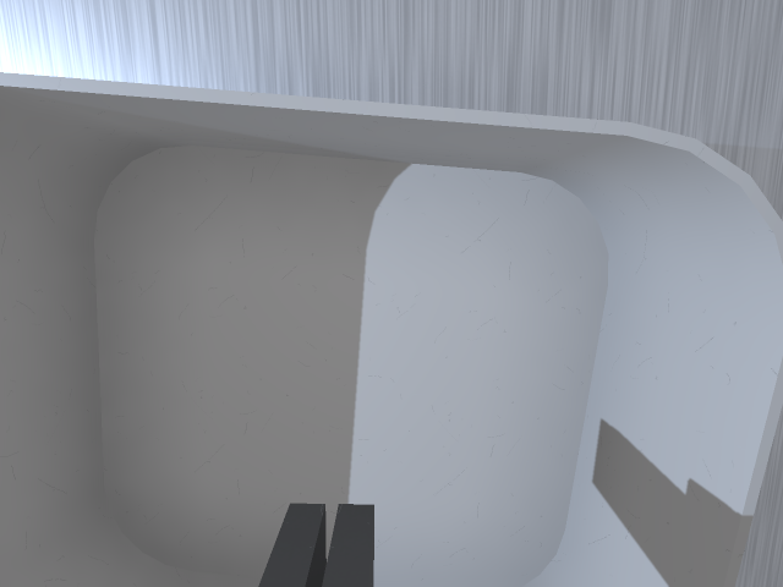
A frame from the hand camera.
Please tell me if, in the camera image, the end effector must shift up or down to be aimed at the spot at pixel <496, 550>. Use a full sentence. For pointing at the spot at pixel <496, 550>, the required shift in the wrist image is down.
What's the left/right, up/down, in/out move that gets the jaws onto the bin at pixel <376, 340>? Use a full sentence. From the current fingertip position, the bin is reached by moving 0.2 inches right, 1.0 inches up and 2.6 inches forward.
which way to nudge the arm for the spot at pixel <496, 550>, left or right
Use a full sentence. Relative to my fingers, the spot at pixel <496, 550> is on my right.
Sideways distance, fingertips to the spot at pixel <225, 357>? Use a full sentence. The left-right offset of the spot at pixel <225, 357> with respect to the end effector is 1.8 inches left.
